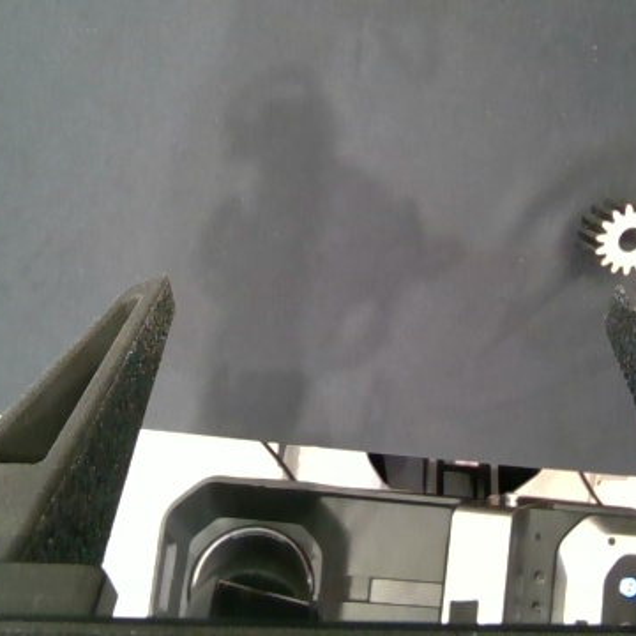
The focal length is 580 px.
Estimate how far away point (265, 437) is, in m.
0.397
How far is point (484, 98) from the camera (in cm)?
32.7
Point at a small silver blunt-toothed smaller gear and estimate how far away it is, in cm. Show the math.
Pixel: (622, 235)
Opposite edges: (619, 270), (625, 205)
Size in pixels = √((625 − 619)² + (270 − 205)²) = 65 px
Physical size ≈ 3.8 cm
Depth = focal length × physical size / size in pixels = 580 × 3.8 / 65 = 33.9 cm
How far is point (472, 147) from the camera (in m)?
0.336
